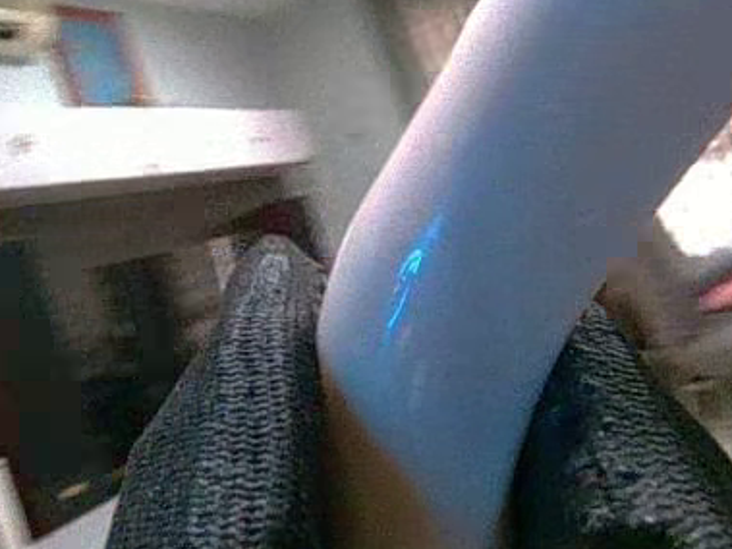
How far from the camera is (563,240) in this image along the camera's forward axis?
0.218 feet

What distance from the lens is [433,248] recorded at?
0.067 metres

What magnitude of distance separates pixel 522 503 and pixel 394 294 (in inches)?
0.82

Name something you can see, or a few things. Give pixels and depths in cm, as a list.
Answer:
- dustpan grip (559,149): 6.6 cm

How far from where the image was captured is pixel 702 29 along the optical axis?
0.065 m

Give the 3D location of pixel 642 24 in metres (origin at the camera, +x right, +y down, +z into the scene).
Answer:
(0.023, -0.021, 0.064)

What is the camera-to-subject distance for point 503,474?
0.070m

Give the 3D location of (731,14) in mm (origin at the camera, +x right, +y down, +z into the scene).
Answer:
(31, -22, 66)

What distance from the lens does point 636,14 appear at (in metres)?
0.064

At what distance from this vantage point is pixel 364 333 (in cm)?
7.0

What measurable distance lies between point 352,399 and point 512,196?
0.023 meters

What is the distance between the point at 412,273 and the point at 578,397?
0.057ft

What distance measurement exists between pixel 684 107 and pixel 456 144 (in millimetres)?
20

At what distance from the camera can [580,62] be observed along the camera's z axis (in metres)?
0.065

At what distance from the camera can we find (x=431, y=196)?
68 mm
